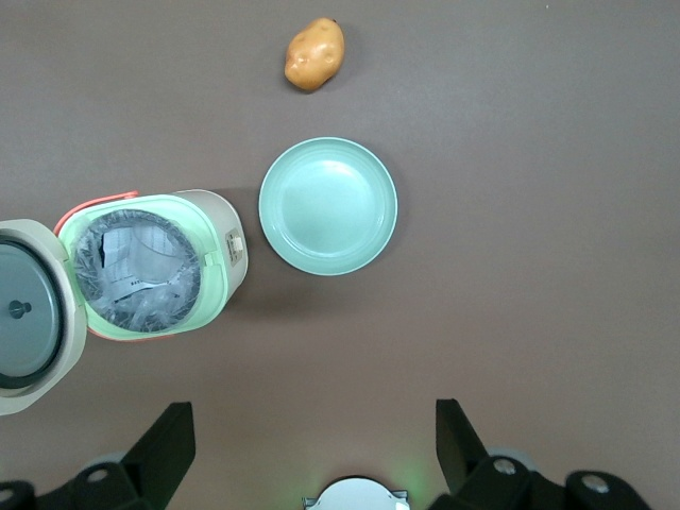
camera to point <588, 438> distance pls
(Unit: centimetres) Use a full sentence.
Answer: Measured from the camera, point <588, 438> is 70 cm away.
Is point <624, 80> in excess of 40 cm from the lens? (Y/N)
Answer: Y
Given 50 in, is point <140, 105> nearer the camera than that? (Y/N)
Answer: Y
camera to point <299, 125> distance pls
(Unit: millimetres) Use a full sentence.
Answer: The camera is separated from point <299, 125> by 587 mm.
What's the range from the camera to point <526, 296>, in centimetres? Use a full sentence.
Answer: Point <526, 296> is at a depth of 64 cm.
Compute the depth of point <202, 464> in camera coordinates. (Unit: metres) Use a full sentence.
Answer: Point <202, 464> appears at a camera distance of 0.71 m.
